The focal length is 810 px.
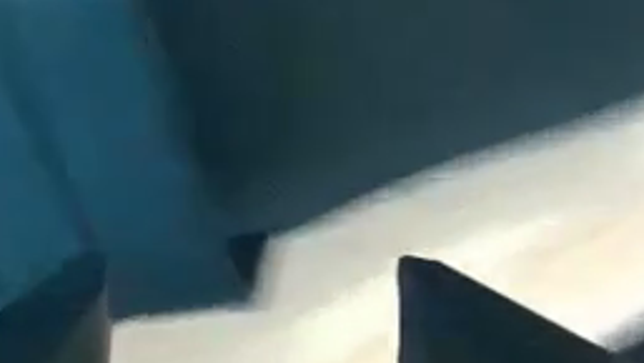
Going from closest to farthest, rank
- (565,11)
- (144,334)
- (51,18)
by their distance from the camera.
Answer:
1. (51,18)
2. (565,11)
3. (144,334)

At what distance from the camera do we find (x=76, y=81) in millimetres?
139

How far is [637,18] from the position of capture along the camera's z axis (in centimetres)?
19.7

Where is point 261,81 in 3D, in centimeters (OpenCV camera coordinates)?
(-1.3, -2.1, 16.8)

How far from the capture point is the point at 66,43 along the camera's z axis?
135mm

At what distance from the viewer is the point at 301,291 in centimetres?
25.0

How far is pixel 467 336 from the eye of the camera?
3.39 inches

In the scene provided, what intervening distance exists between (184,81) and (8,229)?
4.6 cm

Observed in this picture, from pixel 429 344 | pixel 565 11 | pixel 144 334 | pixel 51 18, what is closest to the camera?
pixel 429 344

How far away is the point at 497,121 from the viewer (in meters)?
0.196

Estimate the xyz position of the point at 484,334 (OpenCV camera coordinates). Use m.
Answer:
(0.016, 0.015, 0.084)

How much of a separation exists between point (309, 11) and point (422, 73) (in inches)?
1.24

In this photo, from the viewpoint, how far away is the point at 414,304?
100 millimetres

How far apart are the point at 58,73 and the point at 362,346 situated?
158 mm

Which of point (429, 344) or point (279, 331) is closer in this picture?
point (429, 344)

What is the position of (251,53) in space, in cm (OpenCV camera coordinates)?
(-1.5, -2.6, 16.5)

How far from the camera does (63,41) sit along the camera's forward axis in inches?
5.32

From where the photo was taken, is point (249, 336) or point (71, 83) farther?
point (249, 336)

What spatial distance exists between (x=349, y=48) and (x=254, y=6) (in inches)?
0.95

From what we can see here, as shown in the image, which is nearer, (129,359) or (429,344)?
(429,344)

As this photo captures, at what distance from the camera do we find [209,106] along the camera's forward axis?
0.537ft

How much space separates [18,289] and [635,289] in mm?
203

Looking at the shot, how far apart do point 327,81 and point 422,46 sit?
0.023 m
